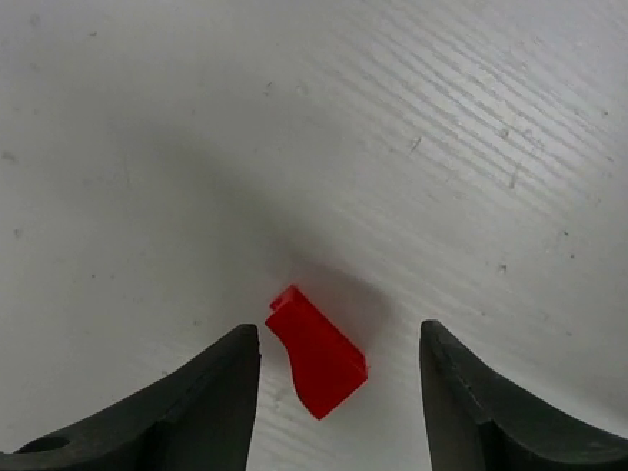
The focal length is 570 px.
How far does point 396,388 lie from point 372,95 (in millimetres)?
88

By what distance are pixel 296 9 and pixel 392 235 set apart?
6.6cm

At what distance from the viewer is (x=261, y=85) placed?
0.508 ft

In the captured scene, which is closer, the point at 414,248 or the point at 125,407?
the point at 125,407

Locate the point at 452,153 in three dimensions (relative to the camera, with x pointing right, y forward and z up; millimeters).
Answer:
(39, 157, 23)

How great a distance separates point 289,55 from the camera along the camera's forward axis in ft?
0.502

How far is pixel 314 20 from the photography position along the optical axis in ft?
0.496

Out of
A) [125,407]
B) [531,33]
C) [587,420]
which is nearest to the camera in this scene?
[125,407]

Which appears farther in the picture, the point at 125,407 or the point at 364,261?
the point at 364,261

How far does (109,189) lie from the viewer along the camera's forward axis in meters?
0.161

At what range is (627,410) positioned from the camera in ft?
0.564

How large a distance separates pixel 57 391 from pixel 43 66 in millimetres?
93

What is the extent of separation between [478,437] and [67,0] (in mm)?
144

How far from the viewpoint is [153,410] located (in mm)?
90

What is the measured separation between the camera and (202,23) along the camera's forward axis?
152mm

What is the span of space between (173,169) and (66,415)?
8.3 cm

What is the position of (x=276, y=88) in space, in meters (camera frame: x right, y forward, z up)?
(-0.010, 0.155, 0.039)

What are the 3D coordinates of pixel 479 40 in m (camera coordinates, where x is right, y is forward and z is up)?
(0.045, 0.151, 0.052)

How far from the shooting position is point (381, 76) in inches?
6.05

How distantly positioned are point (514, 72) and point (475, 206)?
0.125 ft

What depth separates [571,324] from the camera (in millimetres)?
167

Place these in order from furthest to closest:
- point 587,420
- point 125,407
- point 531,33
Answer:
1. point 587,420
2. point 531,33
3. point 125,407
